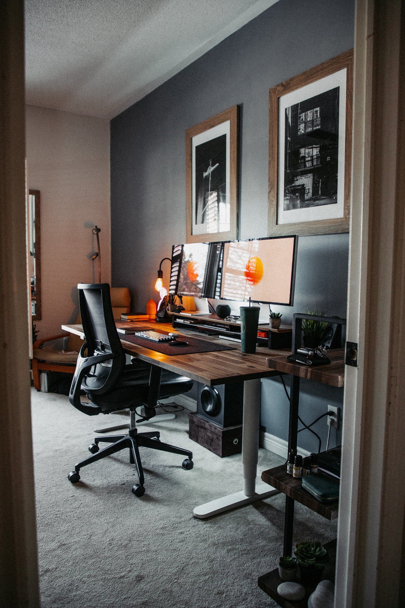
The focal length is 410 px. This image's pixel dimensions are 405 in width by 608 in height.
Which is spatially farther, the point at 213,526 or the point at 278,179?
the point at 278,179

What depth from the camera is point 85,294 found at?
2.28 meters

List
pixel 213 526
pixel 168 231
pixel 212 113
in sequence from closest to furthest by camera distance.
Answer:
pixel 213 526, pixel 212 113, pixel 168 231

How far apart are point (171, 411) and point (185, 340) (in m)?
1.18

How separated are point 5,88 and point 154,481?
6.59ft

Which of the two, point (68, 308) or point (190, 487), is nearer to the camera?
point (190, 487)

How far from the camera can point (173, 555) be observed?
1.65 metres

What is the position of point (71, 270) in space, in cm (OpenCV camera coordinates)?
(-146, -37, 462)

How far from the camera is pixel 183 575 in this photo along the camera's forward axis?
1.54 m

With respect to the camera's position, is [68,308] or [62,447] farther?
[68,308]

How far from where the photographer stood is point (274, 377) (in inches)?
105

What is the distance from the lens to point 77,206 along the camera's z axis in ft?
15.1

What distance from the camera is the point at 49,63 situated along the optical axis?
11.4 feet

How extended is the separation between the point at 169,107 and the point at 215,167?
1.01 meters

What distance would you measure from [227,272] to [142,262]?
179cm

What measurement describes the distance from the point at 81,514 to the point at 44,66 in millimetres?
3475

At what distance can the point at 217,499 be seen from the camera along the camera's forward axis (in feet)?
6.62

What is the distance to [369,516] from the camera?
3.27 feet

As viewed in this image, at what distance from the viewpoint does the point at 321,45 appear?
2.22 m

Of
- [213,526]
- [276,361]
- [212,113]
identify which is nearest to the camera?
[276,361]

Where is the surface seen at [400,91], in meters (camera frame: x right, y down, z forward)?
(0.45, -0.48, 0.94)

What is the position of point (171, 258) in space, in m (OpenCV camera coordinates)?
(-0.25, -0.37, 3.37)

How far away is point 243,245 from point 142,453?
4.66 feet
